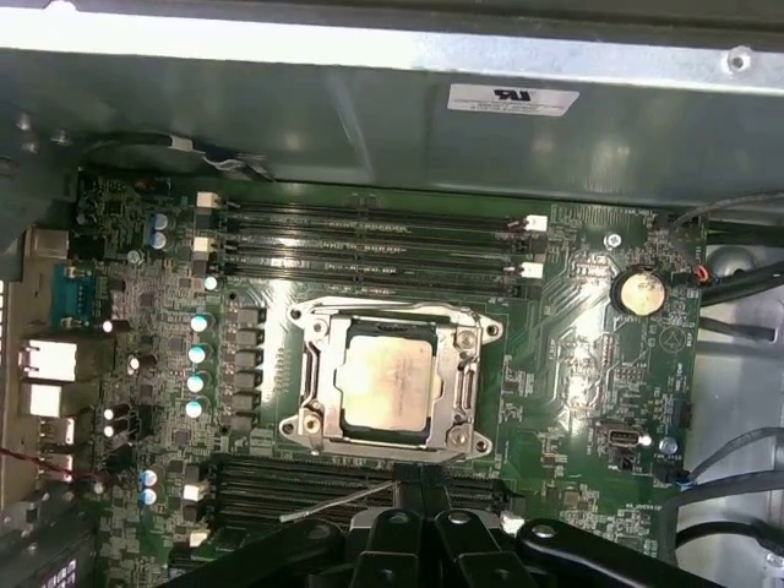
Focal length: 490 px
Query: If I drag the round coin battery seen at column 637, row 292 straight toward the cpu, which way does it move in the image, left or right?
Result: Left.
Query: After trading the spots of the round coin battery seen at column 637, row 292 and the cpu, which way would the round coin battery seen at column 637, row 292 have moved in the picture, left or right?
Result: Left.
